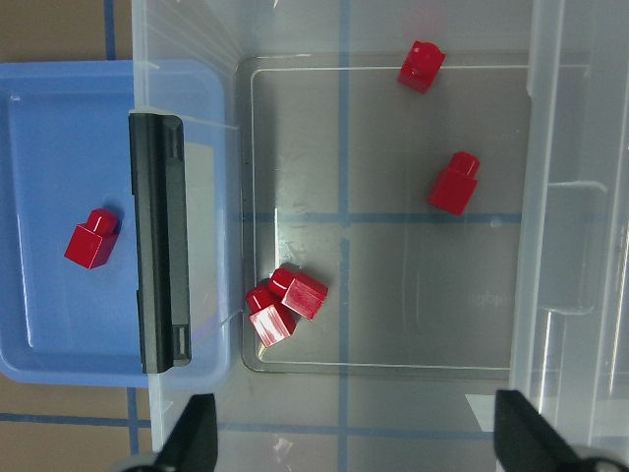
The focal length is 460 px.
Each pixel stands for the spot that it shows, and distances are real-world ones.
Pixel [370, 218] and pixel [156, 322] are twenty-four centimetres apart.
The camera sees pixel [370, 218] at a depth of forty-seven centimetres.
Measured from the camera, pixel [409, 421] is fifty centimetres away.
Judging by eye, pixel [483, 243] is forty-seven centimetres from the camera.
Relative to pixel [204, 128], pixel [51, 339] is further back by thirteen centimetres.
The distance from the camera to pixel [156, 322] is thirty-two centimetres.
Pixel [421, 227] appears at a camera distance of forty-seven centimetres.
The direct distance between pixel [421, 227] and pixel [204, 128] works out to twenty-three centimetres.
